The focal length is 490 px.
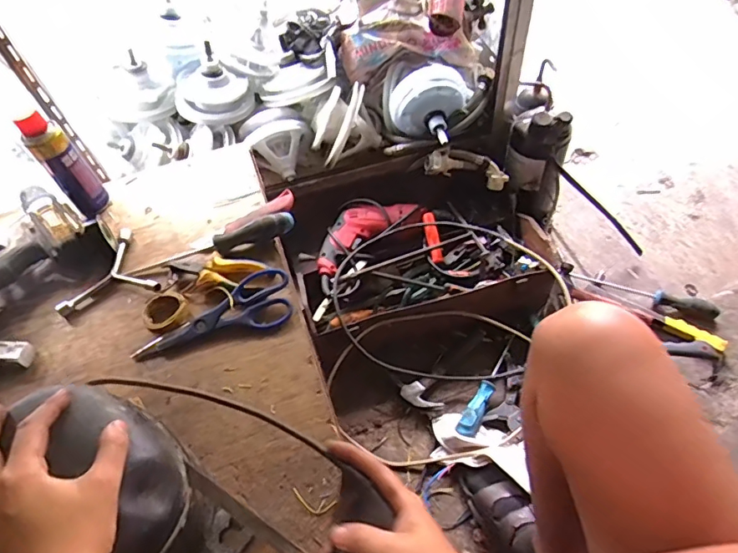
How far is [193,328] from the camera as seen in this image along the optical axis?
0.621 m

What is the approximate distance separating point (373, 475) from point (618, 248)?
2.843 feet

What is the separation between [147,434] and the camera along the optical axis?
41.3 cm

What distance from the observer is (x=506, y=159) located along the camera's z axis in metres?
0.993

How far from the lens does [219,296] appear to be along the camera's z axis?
659 millimetres

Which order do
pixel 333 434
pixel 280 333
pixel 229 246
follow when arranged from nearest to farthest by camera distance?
pixel 333 434
pixel 280 333
pixel 229 246

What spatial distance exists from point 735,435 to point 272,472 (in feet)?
2.522

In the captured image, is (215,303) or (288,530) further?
(215,303)

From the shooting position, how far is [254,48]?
939 mm

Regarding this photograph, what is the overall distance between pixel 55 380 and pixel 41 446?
0.973 feet

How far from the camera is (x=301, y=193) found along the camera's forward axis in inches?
37.48

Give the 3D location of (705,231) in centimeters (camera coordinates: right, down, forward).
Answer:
(73.8, -9.8, 106.4)

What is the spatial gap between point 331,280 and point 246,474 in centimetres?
41.0

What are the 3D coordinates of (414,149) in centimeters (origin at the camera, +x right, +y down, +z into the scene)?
(8.9, -24.8, 95.7)

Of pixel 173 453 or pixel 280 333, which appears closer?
pixel 173 453

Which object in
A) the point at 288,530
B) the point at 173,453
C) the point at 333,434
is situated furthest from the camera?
the point at 333,434

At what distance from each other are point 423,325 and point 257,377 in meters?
0.450

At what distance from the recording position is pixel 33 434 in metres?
0.355

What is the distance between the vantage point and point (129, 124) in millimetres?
1002

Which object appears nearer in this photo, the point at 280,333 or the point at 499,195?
the point at 280,333

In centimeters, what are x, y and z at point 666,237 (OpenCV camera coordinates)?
(65.8, -8.6, 107.4)

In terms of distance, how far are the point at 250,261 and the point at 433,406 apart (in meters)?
0.417

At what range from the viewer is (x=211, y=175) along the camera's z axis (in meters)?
0.805
